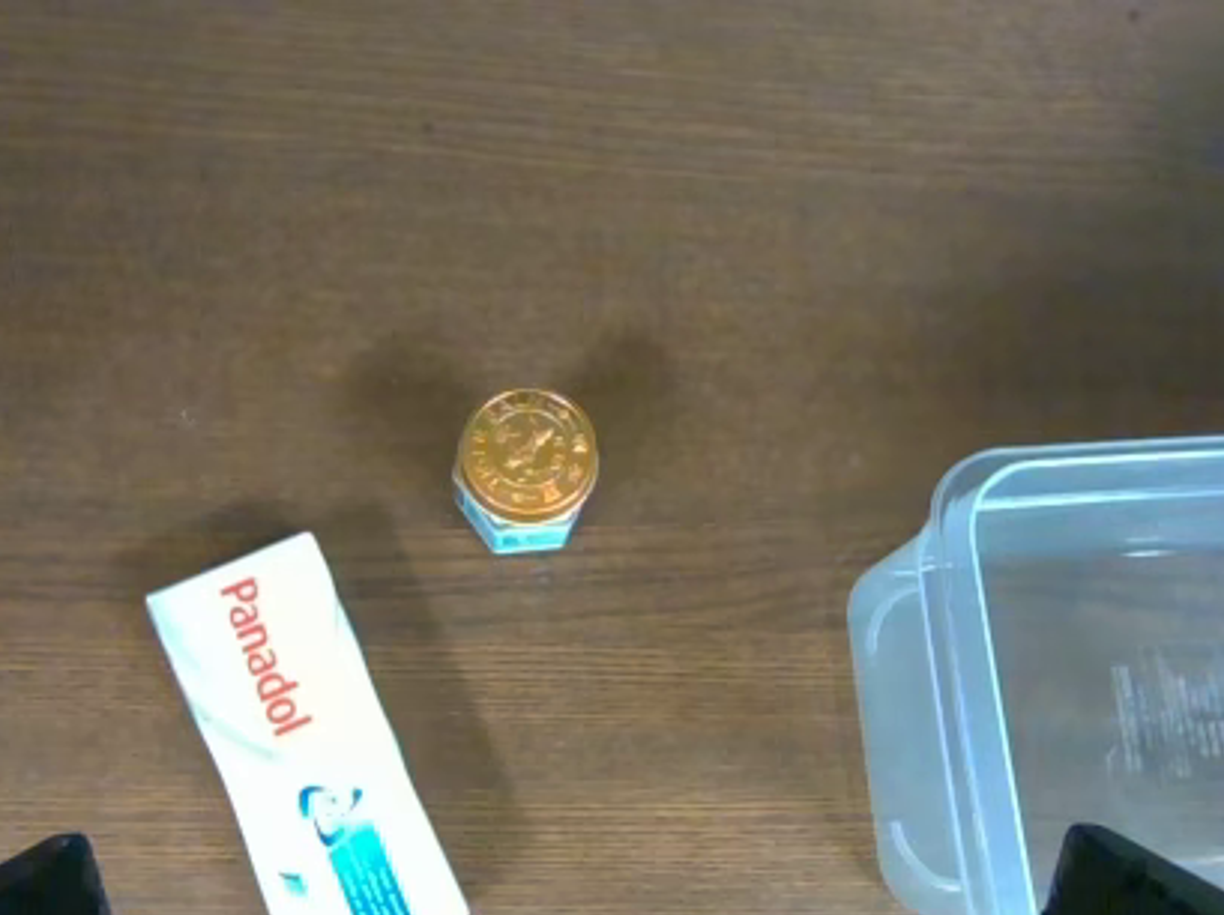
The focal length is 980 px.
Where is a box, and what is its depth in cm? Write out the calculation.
Pixel: (255, 626)
Edge pixels: (230, 799), (391, 734)
Span in pixels = sqrt((391 - 230)**2 + (799 - 734)**2) = 174 px
Real span ~ 4.6 cm
Depth = focal length * real span / span in pixels = 980 * 4.6 / 174 = 25.9 cm
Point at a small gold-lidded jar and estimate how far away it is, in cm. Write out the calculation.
Pixel: (528, 450)
Edge pixels: (456, 470), (597, 470)
Span in pixels = 597 - 456 = 141 px
Real span ~ 4.0 cm
Depth = focal length * real span / span in pixels = 980 * 4.0 / 141 = 27.8 cm
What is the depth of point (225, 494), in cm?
31.6
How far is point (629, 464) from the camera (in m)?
0.332
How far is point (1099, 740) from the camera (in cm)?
32.4
